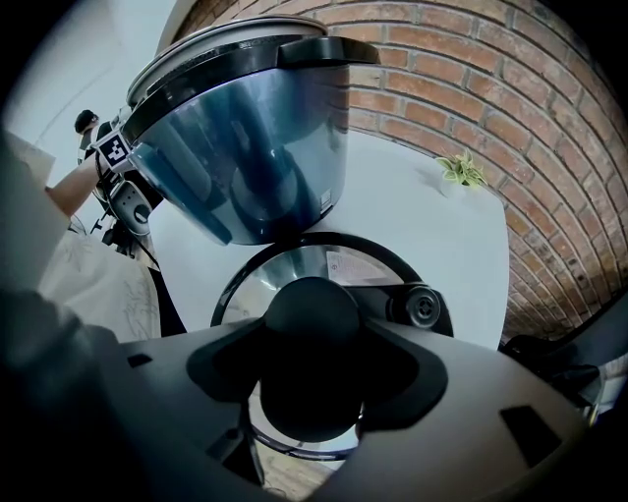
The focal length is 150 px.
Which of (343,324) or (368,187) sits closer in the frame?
(343,324)

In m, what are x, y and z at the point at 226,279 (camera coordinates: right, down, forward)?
(-0.121, 0.040, 0.188)

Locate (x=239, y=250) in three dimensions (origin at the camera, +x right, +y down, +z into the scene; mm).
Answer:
(-111, -1, 207)

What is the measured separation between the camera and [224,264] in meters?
0.20

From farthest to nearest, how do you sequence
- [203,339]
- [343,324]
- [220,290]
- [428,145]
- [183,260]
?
1. [428,145]
2. [183,260]
3. [220,290]
4. [343,324]
5. [203,339]

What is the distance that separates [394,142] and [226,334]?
1.601 ft

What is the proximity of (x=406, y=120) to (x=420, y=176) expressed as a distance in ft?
0.54

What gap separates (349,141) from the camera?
1.049 feet

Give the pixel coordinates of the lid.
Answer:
(294,268)

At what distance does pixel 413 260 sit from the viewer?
16.7cm

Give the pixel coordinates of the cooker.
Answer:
(246, 158)

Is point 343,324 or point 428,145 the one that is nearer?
point 343,324

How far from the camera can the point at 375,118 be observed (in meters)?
0.29

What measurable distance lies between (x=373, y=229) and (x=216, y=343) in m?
0.20

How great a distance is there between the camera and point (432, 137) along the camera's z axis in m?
0.24

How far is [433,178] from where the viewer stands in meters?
0.23

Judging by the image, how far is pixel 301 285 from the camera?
0.325 ft

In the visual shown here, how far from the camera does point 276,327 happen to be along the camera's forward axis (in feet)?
0.30

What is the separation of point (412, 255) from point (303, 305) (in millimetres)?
156
